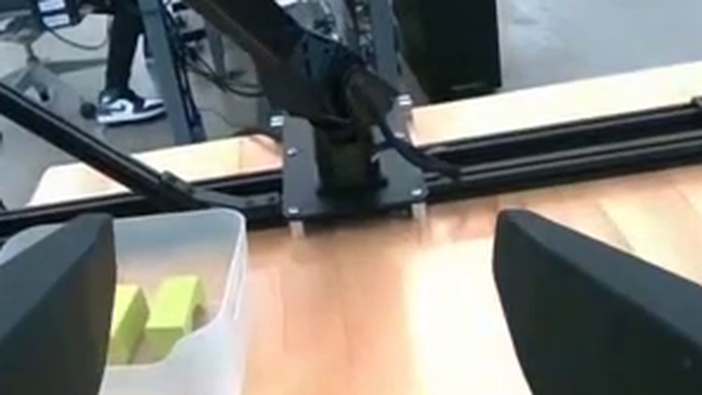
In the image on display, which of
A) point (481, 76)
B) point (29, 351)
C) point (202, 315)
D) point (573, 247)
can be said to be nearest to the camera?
point (29, 351)

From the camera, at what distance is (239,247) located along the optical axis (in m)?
0.539

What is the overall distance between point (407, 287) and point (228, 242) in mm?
141

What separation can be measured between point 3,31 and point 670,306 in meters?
2.530

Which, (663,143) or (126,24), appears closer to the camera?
(663,143)

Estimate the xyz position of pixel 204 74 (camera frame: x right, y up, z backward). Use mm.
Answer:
(-509, 424, -2552)

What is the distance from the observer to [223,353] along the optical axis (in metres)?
0.495

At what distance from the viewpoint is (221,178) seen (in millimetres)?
741

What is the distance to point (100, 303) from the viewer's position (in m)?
0.094

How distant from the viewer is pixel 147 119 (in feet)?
8.409

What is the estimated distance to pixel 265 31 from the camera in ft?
1.834

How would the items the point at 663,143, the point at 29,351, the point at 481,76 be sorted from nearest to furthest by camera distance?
1. the point at 29,351
2. the point at 663,143
3. the point at 481,76

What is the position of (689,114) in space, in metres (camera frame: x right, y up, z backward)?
(0.299, 0.077, -0.721)

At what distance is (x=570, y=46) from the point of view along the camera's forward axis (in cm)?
292.5

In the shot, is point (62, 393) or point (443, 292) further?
point (443, 292)

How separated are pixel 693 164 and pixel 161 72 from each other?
1518 mm

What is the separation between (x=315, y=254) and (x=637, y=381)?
57.1 centimetres

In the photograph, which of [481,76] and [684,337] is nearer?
[684,337]

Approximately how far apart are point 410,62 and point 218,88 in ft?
2.349

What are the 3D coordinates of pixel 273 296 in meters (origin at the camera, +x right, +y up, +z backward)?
(-0.064, -0.077, -0.608)

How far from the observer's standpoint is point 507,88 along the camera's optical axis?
2.699 meters

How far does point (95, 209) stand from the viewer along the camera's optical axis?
71.2cm

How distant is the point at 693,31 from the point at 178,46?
1938 mm
